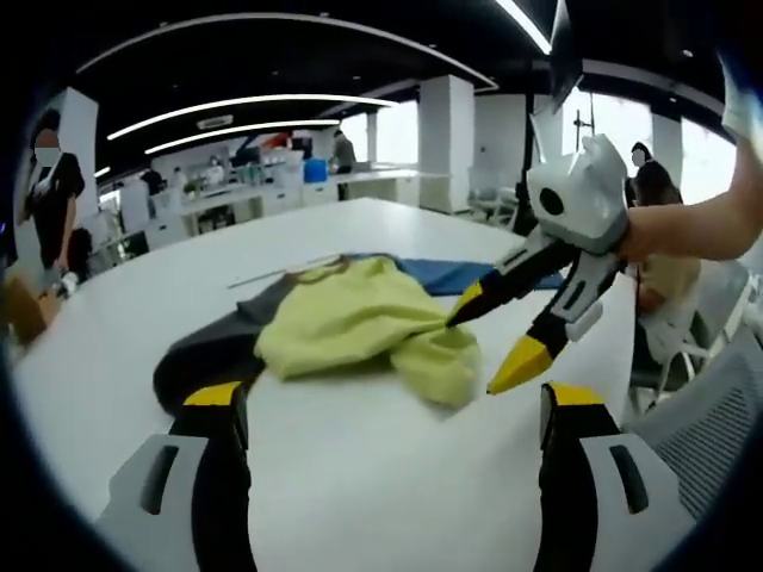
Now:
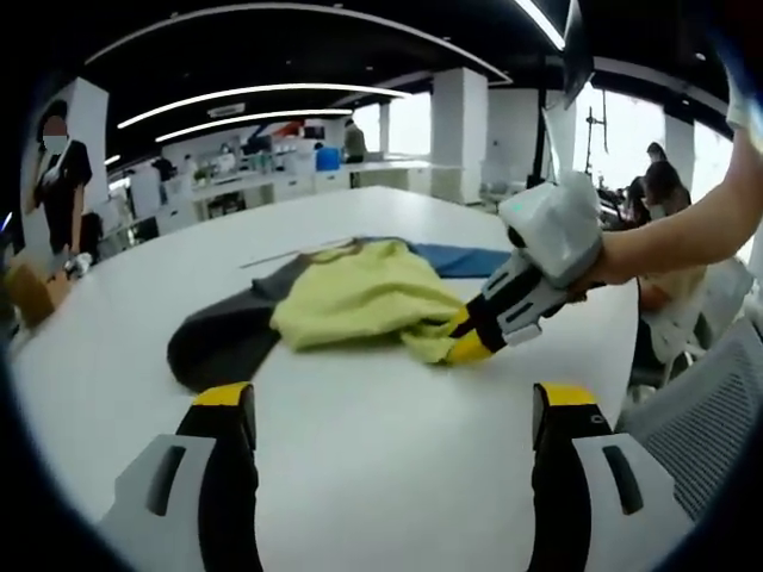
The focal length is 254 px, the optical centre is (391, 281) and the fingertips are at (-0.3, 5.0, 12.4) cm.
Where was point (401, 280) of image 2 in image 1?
[388, 301]
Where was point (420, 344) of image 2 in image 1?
[410, 370]
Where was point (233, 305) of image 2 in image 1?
[217, 331]
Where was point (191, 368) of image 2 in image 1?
[176, 398]
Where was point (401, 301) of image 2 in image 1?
[388, 324]
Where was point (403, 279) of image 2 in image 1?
[390, 300]
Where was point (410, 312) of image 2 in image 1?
[399, 335]
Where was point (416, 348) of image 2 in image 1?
[406, 374]
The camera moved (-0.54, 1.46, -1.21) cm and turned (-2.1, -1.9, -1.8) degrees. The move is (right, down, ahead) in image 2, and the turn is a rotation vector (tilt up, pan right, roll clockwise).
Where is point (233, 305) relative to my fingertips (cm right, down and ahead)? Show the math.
Match in image 1: (217, 331)
Lens distortion: too large to triangulate
Depth by eye: about 26.9 cm
Right of the camera: about -19.7 cm
Down from the camera: about 3.0 cm
Offset = (right, down, depth) - fingertips = (-19.7, 3.0, 26.9) - (-0.3, 5.0, 12.4) = (-19.4, -2.0, 14.5) cm
Between the fingers? no
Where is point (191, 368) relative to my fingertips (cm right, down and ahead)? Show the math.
Match in image 1: (176, 398)
Lens distortion: too large to triangulate
Depth by eye: about 18.9 cm
Right of the camera: about -20.8 cm
Down from the camera: about 9.0 cm
Offset = (right, down, depth) - fingertips = (-20.8, 9.0, 18.9) - (-0.3, 5.0, 12.4) = (-20.5, 4.0, 6.5) cm
Between the fingers? no
